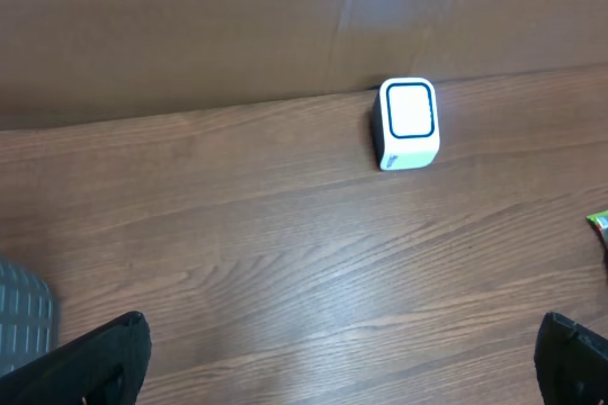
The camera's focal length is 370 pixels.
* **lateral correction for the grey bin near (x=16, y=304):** left 32.0cm
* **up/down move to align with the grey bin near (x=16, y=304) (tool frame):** down 17.6cm
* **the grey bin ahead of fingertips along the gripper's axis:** 20.6cm
